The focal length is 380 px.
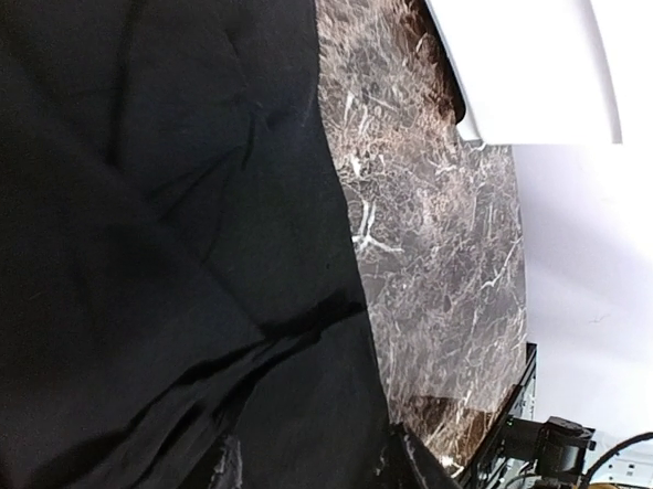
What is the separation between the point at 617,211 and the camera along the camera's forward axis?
0.476 m

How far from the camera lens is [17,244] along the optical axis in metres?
0.100

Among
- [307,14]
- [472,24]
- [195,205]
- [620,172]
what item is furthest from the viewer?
[620,172]

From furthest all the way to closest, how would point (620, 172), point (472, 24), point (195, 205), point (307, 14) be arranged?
point (620, 172)
point (472, 24)
point (307, 14)
point (195, 205)

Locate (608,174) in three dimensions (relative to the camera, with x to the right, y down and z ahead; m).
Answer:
(0.438, -0.106, 0.470)

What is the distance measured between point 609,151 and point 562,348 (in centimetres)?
36.8

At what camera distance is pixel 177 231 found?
145 millimetres

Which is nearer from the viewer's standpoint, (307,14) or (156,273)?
(156,273)

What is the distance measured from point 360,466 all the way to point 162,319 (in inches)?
7.45

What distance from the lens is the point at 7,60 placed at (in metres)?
0.093

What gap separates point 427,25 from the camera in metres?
0.332

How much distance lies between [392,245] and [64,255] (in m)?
0.213

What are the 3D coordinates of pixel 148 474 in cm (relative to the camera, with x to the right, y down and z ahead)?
(-7.2, 9.5, 12.4)

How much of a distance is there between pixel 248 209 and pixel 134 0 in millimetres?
112

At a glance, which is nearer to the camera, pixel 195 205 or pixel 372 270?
pixel 195 205

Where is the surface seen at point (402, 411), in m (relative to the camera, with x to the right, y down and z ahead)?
(0.063, 0.136, 0.286)

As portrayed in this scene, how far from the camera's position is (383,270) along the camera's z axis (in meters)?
0.265

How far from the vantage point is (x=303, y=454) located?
19.7cm

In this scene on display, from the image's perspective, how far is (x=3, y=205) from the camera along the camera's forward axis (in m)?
0.098

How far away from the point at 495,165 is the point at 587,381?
1.622ft

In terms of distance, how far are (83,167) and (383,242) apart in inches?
7.78

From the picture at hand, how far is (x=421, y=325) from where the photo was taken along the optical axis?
0.998 feet

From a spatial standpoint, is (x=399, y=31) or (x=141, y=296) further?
(x=399, y=31)
